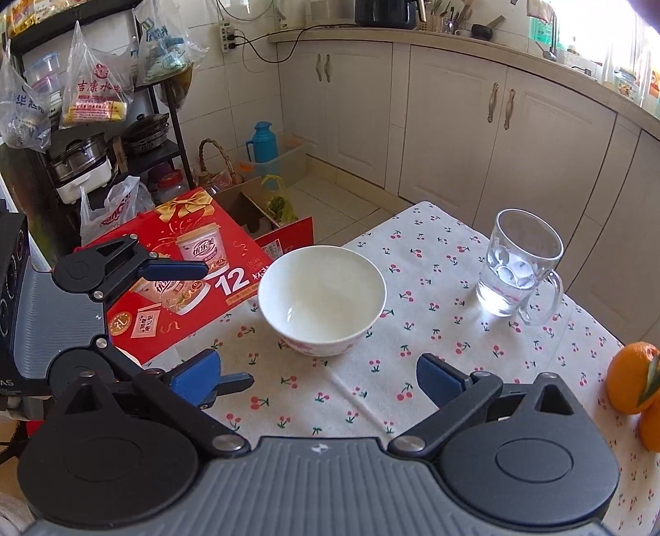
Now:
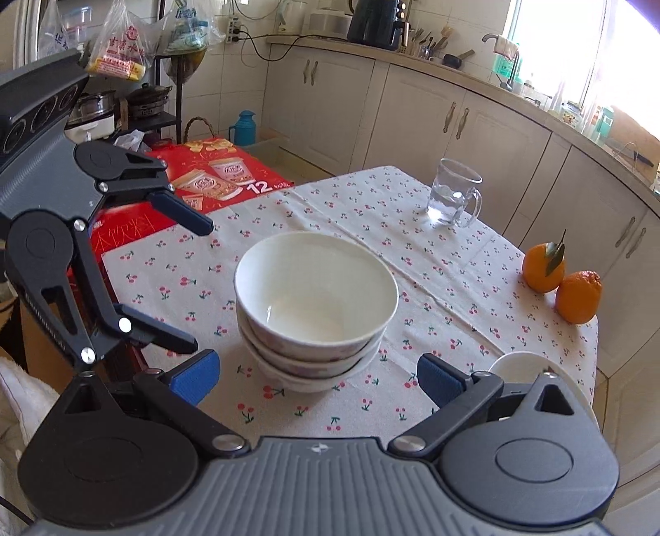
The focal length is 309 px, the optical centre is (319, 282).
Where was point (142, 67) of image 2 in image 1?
[123, 104]
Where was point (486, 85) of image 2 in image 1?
[527, 58]
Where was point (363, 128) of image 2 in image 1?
[394, 126]
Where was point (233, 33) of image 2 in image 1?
[228, 40]
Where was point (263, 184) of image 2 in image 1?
[239, 272]
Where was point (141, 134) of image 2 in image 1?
[135, 179]
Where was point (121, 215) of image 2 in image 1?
hidden
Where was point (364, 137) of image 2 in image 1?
[396, 135]
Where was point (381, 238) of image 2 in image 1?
[398, 384]
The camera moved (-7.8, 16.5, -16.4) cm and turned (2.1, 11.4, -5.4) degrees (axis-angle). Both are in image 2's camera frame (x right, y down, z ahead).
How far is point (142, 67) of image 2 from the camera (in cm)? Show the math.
Match in image 1: (123, 104)
Lens distortion: too large to triangulate
Depth: about 80.1 cm
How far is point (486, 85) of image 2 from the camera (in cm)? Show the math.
Match in image 1: (527, 58)
Lens distortion: too large to triangulate
Depth: about 83.0 cm
